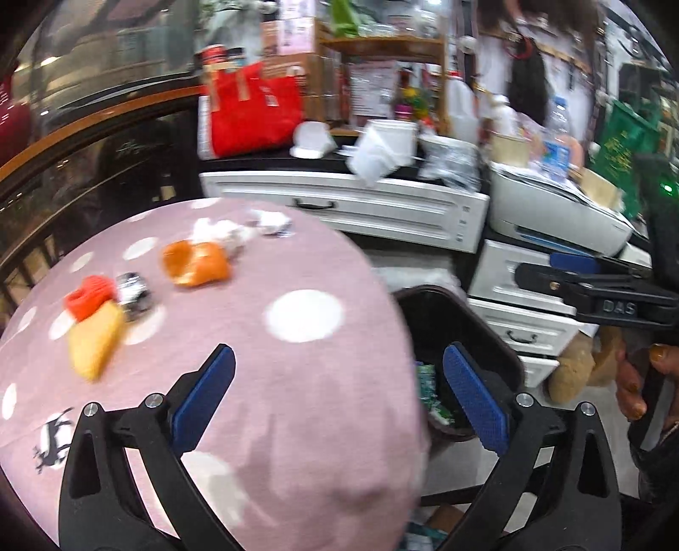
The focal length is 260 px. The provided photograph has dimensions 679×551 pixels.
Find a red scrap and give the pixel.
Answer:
[88,297]

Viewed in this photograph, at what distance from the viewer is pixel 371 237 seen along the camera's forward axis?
32.36 inches

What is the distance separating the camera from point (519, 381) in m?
0.33

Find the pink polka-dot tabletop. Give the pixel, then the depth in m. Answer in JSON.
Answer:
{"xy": [254, 424], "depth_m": 0.155}

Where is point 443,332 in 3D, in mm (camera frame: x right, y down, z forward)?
(224, 128, 527)

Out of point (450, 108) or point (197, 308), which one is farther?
point (450, 108)

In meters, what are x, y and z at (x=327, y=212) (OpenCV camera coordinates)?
(-0.031, -0.149, 0.621)

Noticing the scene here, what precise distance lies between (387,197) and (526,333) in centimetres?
57.3

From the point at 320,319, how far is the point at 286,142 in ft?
1.92

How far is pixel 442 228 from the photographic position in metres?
0.55

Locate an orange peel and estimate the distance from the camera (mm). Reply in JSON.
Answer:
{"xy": [197, 262], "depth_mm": 260}

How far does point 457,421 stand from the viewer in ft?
1.69

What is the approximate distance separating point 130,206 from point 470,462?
1.77 m

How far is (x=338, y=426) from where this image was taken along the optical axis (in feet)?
0.51

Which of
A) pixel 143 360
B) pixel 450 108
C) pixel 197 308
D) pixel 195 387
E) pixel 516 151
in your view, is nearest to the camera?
pixel 195 387

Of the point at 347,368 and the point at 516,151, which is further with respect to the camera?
the point at 516,151

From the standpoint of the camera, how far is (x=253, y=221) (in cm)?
39.9

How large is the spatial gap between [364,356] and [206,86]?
32.08 inches

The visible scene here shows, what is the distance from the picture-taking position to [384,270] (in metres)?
0.68

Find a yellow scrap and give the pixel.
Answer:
[95, 339]

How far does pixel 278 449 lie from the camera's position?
0.14m
